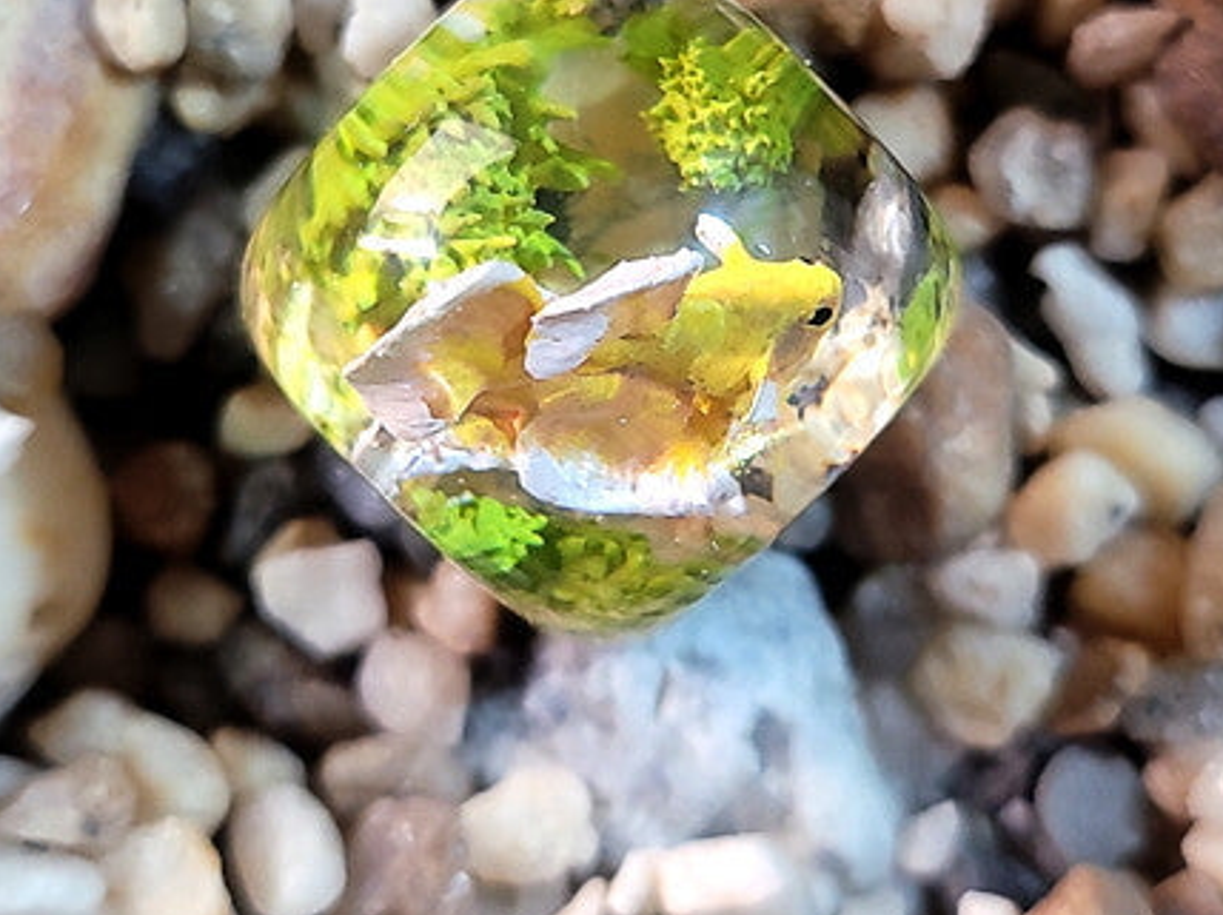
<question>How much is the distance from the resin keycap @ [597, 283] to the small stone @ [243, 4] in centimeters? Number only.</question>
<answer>1.9</answer>
